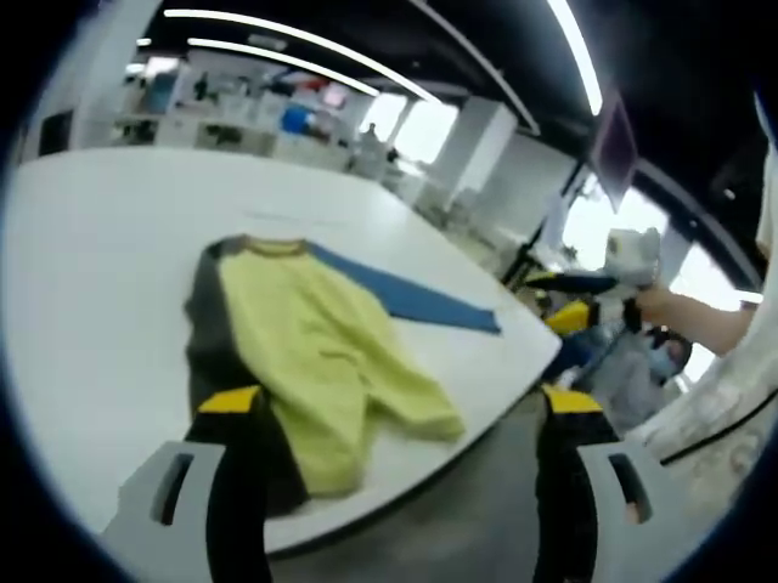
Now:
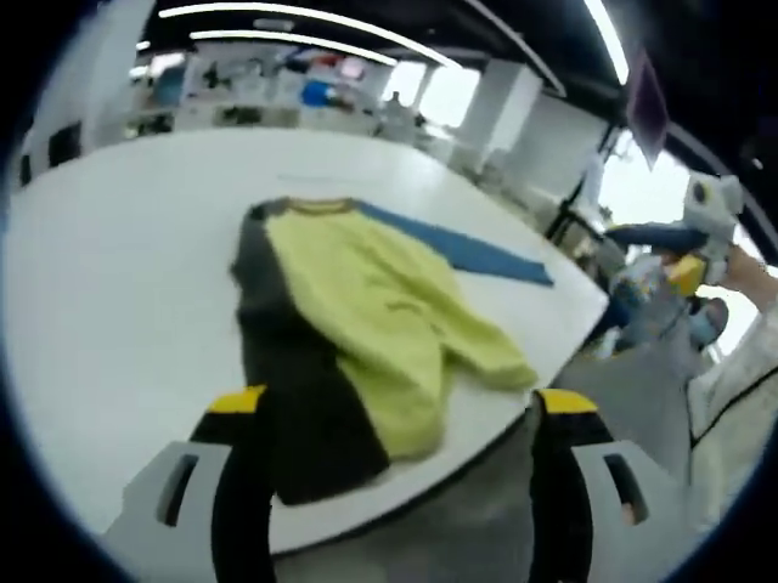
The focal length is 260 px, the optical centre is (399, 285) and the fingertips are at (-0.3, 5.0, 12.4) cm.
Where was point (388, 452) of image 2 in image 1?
[308, 488]
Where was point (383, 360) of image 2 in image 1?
[308, 406]
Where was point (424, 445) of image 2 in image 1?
[345, 485]
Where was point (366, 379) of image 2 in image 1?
[292, 422]
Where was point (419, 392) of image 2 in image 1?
[339, 439]
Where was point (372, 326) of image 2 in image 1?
[303, 372]
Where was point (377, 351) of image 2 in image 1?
[303, 398]
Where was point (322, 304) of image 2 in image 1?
[261, 348]
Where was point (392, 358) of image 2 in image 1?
[316, 406]
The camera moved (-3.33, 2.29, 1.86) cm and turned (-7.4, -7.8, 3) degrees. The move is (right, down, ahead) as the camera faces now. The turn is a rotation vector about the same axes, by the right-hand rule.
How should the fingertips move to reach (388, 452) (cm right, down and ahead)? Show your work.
Match in image 1: (308, 488)
Lens distortion: too large to triangulate
Estimated depth: about 16.9 cm
Right of the camera: about -0.8 cm
Down from the camera: about 12.8 cm
From the fingertips = (right, down, depth) - fingertips = (-0.8, 12.8, 16.9) - (-0.3, 5.0, 12.4) = (-0.5, 7.8, 4.5) cm
Between the fingers? no
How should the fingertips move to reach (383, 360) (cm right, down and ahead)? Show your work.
Match in image 1: (308, 406)
Lens distortion: too large to triangulate
Estimated depth: about 19.9 cm
Right of the camera: about -1.2 cm
Down from the camera: about 5.9 cm
From the fingertips = (right, down, depth) - fingertips = (-1.2, 5.9, 19.9) - (-0.3, 5.0, 12.4) = (-0.9, 0.9, 7.5) cm
Between the fingers? no
